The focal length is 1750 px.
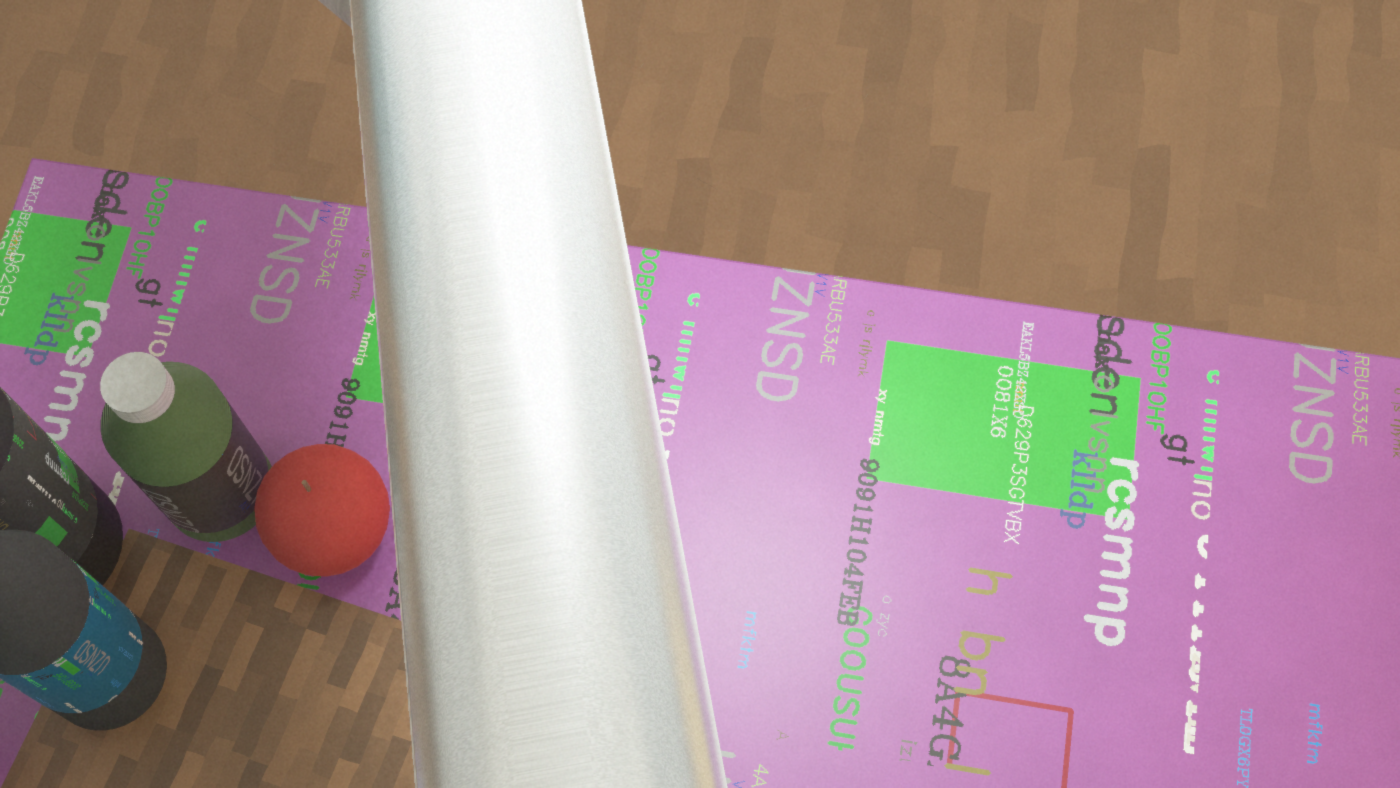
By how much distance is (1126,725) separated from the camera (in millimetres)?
868

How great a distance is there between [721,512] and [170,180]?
0.375 m

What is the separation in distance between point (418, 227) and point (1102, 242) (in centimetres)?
142.1

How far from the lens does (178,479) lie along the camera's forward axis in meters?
0.832

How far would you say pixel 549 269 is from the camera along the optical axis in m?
0.449

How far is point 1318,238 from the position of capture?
1.788 meters

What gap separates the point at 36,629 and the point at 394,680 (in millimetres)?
193

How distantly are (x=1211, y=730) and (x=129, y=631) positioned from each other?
0.530m

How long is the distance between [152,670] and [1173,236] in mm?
1232

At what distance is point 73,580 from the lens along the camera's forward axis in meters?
0.767

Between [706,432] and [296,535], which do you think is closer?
[296,535]

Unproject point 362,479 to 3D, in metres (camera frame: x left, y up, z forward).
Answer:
(0.168, -0.043, 0.872)

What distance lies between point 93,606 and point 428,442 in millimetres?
426

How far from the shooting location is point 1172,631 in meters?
0.886

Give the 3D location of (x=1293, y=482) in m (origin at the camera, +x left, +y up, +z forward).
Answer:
(-0.311, -0.046, 0.916)

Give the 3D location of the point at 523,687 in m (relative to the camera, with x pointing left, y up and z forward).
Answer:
(0.039, -0.064, 0.383)

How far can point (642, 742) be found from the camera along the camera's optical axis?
1.248 ft

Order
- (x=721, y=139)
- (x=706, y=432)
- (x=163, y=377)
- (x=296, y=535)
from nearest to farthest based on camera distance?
(x=163, y=377) → (x=296, y=535) → (x=706, y=432) → (x=721, y=139)

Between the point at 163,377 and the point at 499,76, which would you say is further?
the point at 163,377

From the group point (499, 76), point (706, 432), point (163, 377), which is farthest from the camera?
point (706, 432)

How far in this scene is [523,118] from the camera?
47.7 cm

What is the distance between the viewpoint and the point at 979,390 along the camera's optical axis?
94.0 centimetres

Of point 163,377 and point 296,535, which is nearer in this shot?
point 163,377
